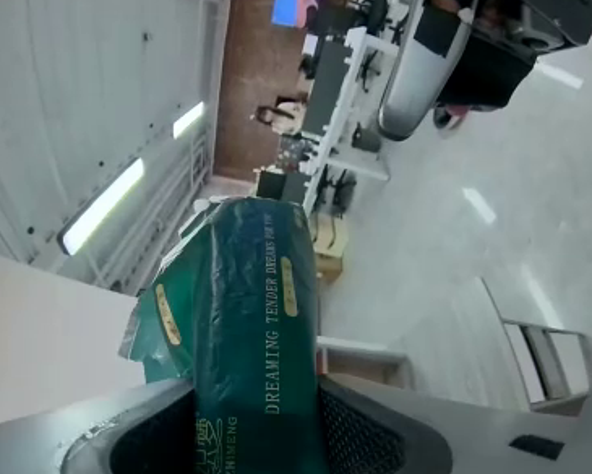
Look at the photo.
**What is the distance between the camera and the green pack @ column 247, row 330? Measure in m. Tell me briefly.**
From where the picture was taken, the green pack @ column 247, row 330 is about 0.09m away.

**Can you tell how far point column 394, row 344 is from the camera? Measure in m. Tell me briefly.**
The distance from the camera to point column 394, row 344 is 0.76m.

**Along the viewing direction, how far away is point column 386, row 312? Measure in m. Tell me briefly.**
Point column 386, row 312 is at a depth of 2.00m.

